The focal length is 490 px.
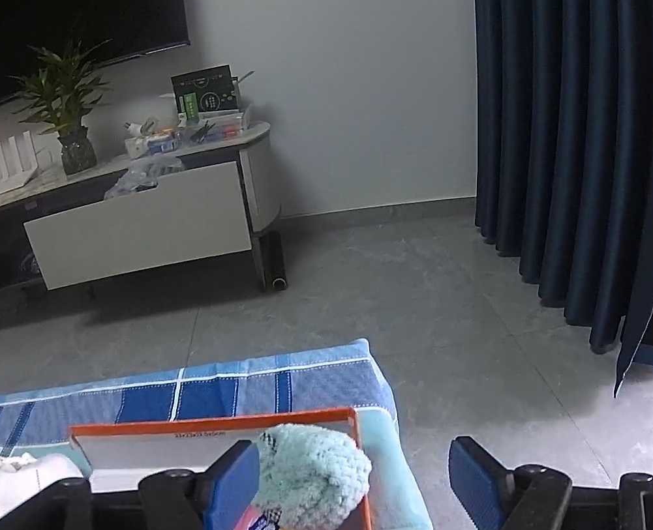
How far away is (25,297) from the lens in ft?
4.837

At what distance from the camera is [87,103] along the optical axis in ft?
4.193

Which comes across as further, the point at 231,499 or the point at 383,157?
the point at 383,157

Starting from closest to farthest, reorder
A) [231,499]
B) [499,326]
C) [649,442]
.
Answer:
[231,499] → [649,442] → [499,326]

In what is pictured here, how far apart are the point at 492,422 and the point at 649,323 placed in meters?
0.387

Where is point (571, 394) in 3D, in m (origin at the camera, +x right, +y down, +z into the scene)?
(0.498, 0.252, 0.876)

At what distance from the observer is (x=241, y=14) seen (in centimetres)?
137.2

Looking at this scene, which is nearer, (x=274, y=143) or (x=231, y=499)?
(x=231, y=499)

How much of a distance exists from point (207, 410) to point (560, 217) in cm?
95.5

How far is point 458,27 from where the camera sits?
4.641ft

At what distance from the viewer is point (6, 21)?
1.179 meters

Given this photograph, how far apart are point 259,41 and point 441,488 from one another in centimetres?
133.6

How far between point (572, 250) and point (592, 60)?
462 mm

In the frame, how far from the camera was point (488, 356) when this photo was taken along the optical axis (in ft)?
3.378

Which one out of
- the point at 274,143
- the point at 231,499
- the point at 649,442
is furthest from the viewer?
the point at 274,143

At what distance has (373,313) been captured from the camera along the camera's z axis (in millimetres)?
1243

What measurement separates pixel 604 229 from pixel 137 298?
131.5 cm

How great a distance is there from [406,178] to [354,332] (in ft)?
2.321

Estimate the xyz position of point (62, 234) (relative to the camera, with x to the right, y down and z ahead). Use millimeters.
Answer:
(-683, -99, 1135)

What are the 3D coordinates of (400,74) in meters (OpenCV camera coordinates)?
(0.229, -0.624, 1.491)

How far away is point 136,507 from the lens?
0.081 metres

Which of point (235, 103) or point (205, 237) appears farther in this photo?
point (235, 103)

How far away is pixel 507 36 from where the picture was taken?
45.67 inches
